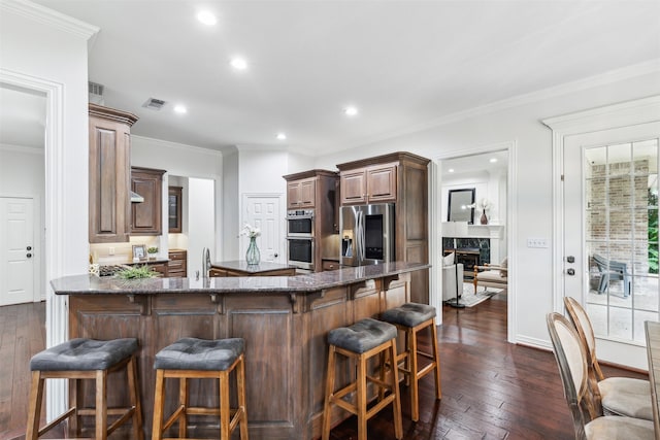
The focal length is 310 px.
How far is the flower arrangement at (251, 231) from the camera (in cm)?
414.1
